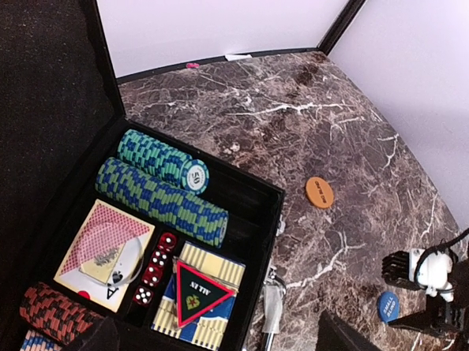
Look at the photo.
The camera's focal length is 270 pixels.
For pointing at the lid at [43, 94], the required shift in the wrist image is up.
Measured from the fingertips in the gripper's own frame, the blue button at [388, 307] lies 255 millimetres to the right, 195 millimetres down and 154 millimetres forward.
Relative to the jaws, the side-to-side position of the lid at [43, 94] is 140 millimetres to the left.
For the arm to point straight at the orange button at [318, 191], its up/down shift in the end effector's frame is 64 millimetres down.
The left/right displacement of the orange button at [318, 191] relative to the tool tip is 150 millimetres to the right.
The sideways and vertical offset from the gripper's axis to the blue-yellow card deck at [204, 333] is 9 millimetres to the left and 122 millimetres down.
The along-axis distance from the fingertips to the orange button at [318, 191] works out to 275 millimetres.
